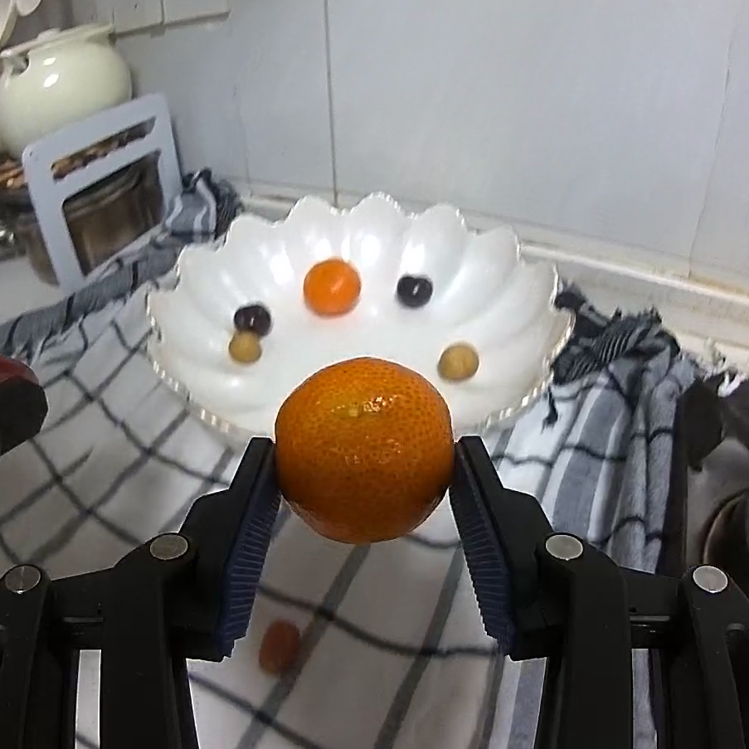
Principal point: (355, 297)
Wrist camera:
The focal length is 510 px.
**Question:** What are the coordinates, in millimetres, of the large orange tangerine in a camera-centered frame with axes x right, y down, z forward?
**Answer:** (0, 28, 103)

